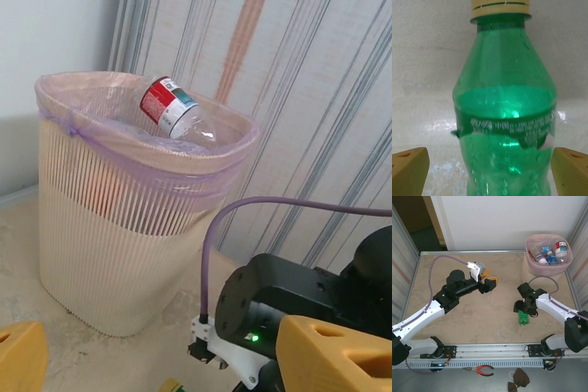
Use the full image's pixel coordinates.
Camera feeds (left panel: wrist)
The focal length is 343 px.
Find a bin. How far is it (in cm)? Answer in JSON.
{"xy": [123, 255], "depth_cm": 38.4}
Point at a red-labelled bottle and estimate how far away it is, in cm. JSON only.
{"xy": [173, 109], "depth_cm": 47.5}
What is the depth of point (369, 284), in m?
0.235
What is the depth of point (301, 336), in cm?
7.7
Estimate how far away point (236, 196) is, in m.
0.733
